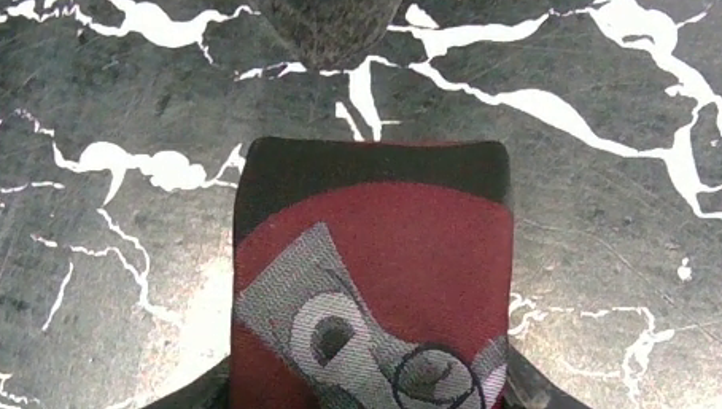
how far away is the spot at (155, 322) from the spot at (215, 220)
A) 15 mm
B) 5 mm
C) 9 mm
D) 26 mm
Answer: D)
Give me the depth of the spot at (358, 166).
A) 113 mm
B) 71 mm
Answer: A)
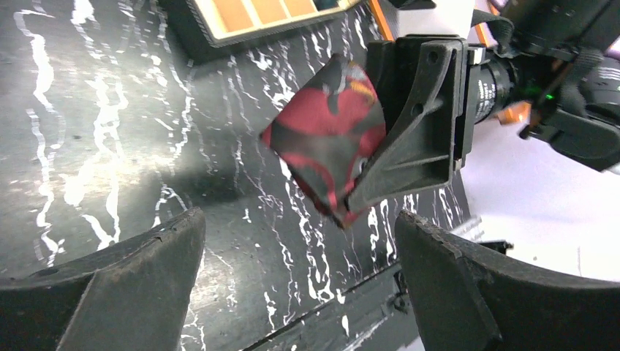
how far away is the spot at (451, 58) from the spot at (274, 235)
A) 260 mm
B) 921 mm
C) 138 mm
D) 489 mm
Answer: A)
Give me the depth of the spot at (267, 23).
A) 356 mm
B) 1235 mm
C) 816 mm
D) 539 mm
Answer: A)
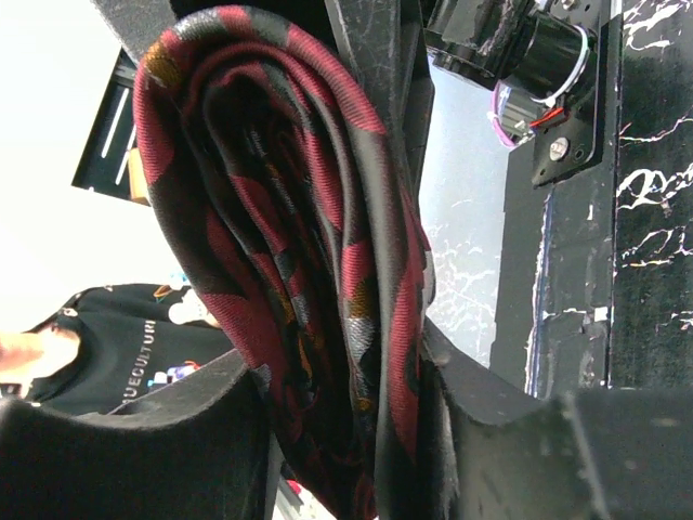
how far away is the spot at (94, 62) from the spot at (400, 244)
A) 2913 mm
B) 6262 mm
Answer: A)
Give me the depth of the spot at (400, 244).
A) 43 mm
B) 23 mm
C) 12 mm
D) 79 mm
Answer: D)
